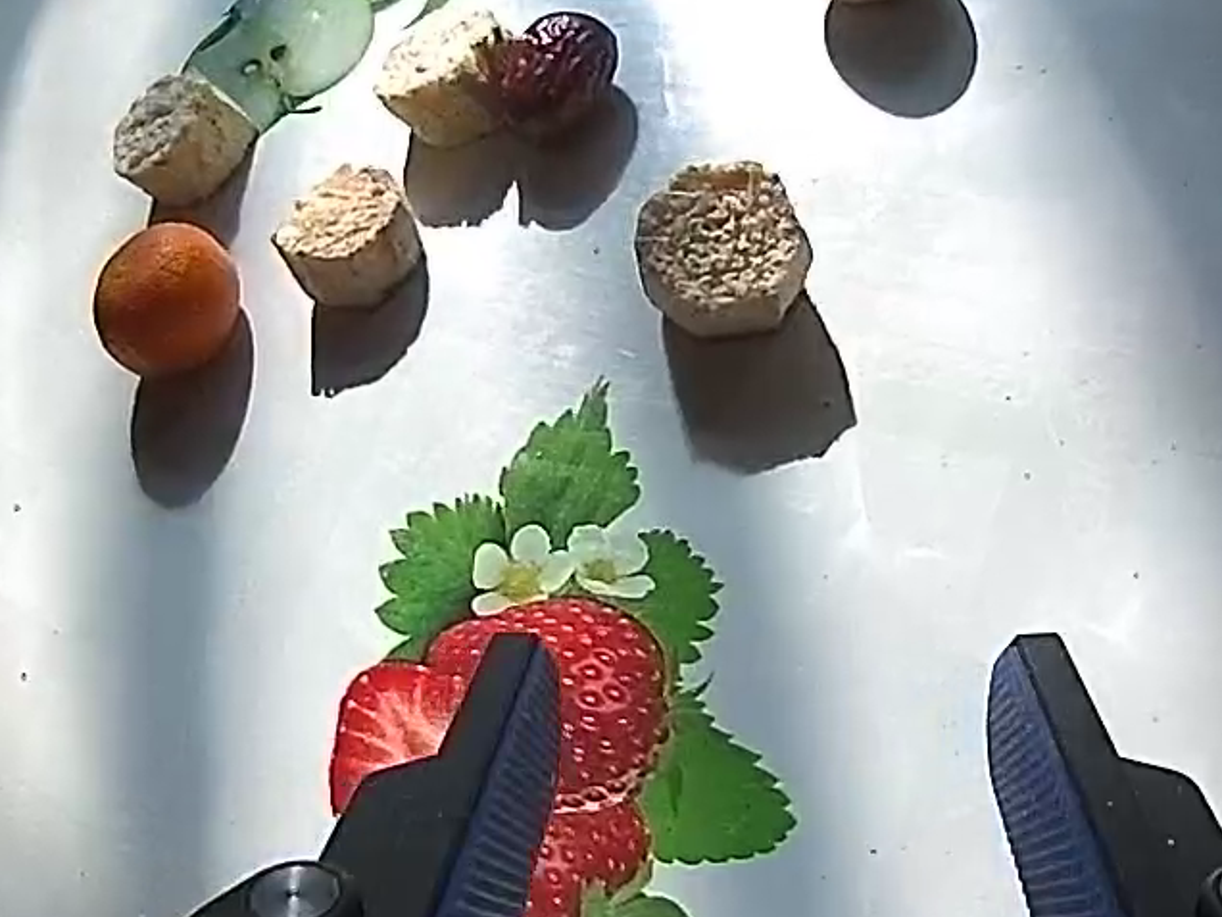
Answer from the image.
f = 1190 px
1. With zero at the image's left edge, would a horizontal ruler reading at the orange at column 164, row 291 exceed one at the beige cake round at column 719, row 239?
no
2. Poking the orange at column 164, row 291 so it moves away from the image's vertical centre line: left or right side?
right
